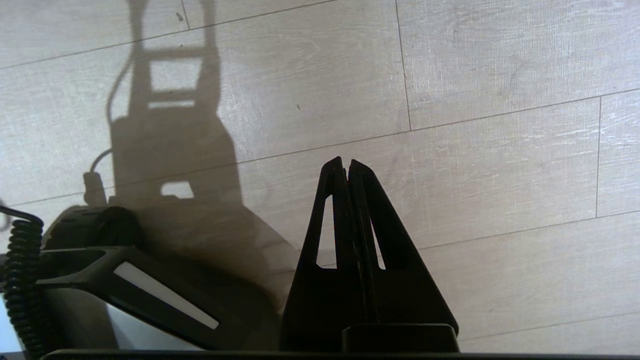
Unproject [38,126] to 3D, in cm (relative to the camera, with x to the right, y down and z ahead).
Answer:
(-43.4, -8.5, 48.5)

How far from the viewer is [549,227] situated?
0.53m

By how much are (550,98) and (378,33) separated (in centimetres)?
27.3

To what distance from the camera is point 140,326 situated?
29.0cm

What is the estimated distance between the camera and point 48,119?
483 mm

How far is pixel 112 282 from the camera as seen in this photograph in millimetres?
298

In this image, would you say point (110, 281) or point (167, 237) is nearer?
point (110, 281)

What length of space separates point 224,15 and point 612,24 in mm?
541

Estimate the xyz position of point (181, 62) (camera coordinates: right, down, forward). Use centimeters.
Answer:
(-20.4, -17.2, 46.1)

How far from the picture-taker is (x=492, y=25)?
44.5cm

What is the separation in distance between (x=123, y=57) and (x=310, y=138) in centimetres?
29.4

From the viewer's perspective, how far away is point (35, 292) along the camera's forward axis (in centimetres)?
27.9

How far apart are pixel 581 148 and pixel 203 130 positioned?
584mm

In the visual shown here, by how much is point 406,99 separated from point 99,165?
48.6 centimetres

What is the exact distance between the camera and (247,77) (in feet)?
1.53

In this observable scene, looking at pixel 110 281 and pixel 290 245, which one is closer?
pixel 110 281

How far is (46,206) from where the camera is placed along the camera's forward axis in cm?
52.0

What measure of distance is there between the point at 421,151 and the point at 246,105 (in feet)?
0.90

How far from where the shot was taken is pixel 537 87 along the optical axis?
46.8 cm

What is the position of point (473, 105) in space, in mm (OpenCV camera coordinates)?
(224, -113, 475)
